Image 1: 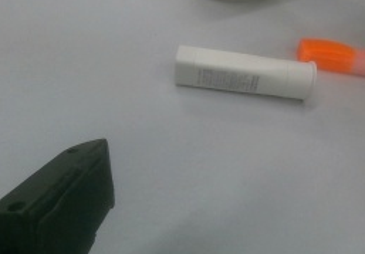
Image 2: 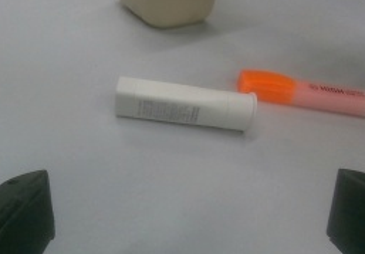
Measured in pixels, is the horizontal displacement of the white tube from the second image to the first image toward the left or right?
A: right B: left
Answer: A: right
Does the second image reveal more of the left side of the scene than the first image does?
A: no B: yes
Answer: A: no
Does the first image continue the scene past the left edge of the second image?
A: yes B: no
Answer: A: yes
